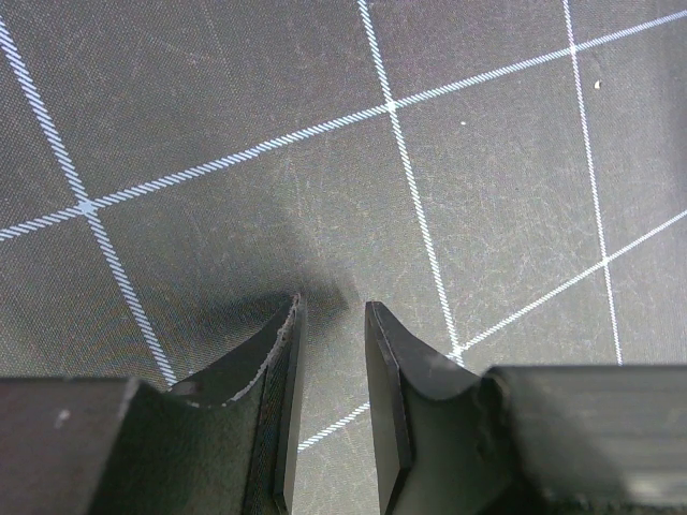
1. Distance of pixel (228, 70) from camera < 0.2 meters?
yes
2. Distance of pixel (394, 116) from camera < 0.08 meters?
no
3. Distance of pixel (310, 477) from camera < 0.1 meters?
no
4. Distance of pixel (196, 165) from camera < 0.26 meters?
yes
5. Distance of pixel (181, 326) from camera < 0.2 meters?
yes
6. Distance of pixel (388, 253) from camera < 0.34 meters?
yes
